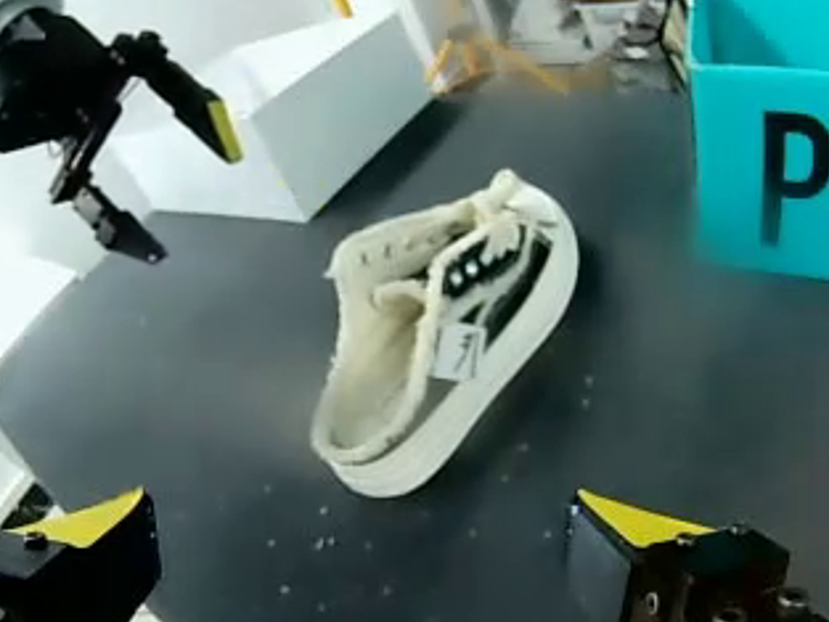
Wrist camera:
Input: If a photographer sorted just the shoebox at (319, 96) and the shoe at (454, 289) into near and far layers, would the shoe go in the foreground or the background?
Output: the foreground
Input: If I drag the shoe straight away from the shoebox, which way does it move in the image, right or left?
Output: right
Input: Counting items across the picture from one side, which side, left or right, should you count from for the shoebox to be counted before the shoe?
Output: left
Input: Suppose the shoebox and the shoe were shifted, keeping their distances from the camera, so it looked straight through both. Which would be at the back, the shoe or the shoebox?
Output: the shoebox
